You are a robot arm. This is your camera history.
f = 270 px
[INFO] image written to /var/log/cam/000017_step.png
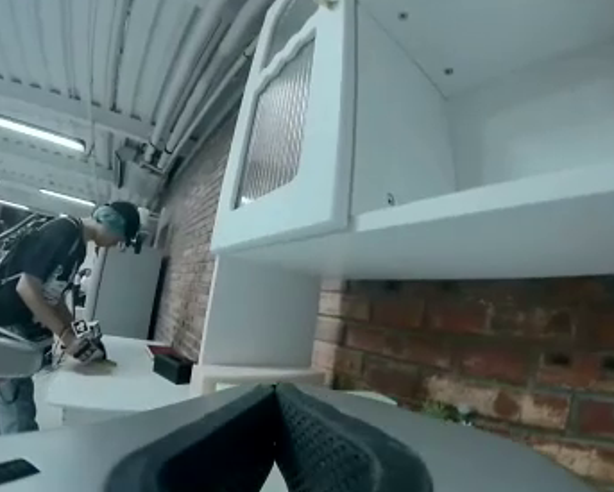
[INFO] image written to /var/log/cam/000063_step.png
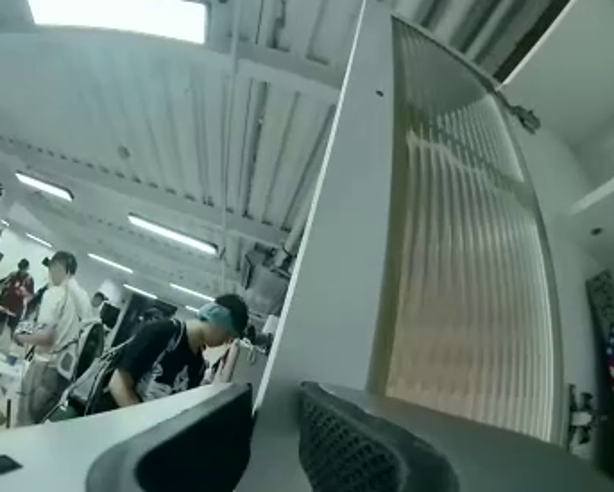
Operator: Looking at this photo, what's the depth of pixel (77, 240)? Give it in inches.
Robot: 135
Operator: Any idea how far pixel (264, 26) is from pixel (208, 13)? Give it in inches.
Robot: 17
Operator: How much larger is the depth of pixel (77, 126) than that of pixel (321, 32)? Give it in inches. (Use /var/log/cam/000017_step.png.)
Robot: 80
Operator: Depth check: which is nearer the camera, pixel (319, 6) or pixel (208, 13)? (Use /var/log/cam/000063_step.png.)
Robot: pixel (208, 13)
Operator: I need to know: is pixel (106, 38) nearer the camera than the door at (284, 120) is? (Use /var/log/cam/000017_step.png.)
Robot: no
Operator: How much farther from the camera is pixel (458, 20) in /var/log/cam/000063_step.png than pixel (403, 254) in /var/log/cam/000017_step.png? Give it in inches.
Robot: 18
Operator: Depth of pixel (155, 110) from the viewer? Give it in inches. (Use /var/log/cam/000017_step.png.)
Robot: 93
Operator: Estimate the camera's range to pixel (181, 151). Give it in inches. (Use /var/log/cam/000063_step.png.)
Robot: 90
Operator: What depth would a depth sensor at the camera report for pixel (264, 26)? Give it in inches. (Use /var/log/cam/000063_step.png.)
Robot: 48
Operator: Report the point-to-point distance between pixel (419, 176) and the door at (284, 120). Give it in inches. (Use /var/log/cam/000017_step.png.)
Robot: 7
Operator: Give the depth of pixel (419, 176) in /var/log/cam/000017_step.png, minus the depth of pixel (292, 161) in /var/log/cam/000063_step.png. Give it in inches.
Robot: -71
